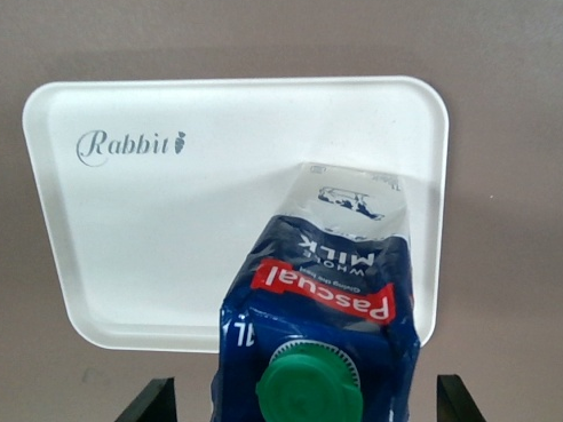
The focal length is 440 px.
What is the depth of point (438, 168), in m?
0.312
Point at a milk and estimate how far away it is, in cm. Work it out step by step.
Location: (311, 358)
Edge pixels: (222, 320), (419, 345)
Size in pixels = sqrt((419 - 222)^2 + (345 - 320)^2) = 199 px
Actual size ≈ 6.8 cm
Distance from the camera = focal length * actual size / size in pixels = 440 * 6.8 / 199 = 15.0 cm
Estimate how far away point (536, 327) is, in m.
0.355
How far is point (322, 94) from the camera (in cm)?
30.1
